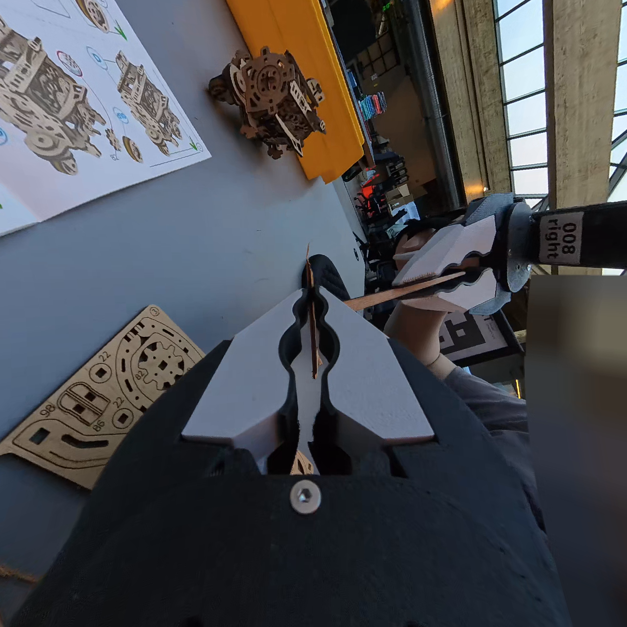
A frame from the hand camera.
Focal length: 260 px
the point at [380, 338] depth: 96mm
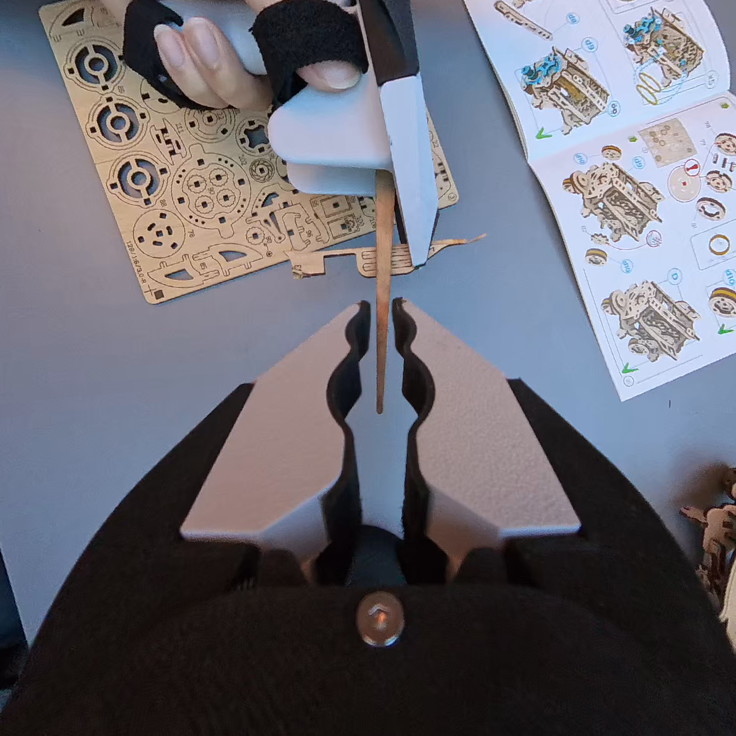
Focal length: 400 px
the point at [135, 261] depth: 216mm
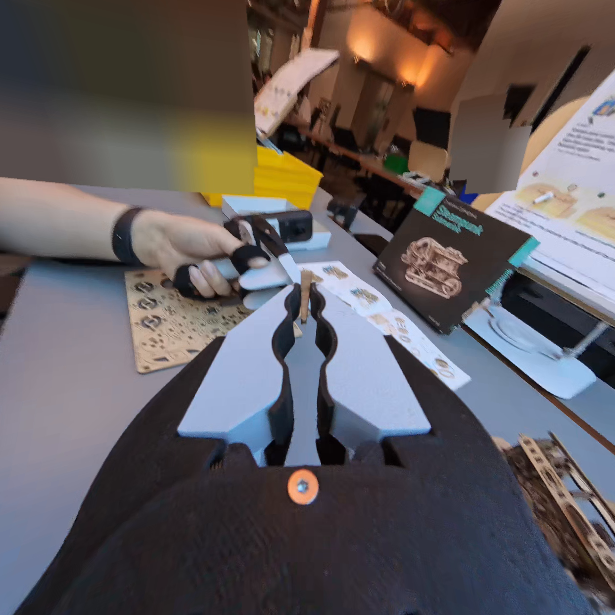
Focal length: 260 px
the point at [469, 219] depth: 393mm
